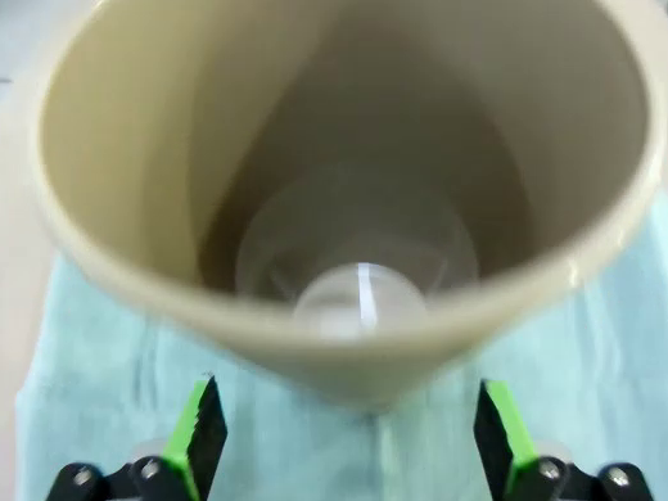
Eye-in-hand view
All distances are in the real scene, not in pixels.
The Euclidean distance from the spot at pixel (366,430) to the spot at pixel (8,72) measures 241.7 centimetres.
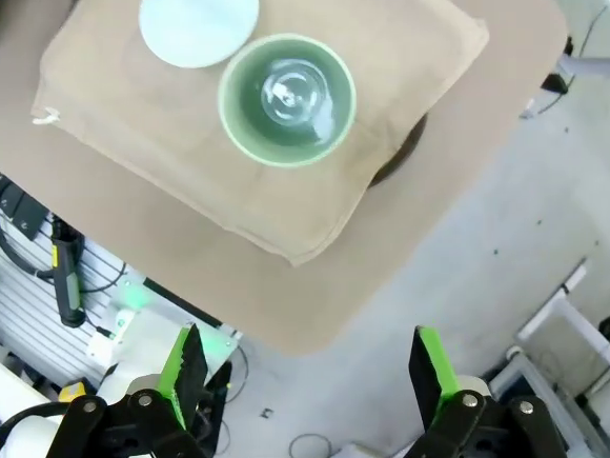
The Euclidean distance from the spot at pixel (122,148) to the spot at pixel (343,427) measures 178.4 centimetres.
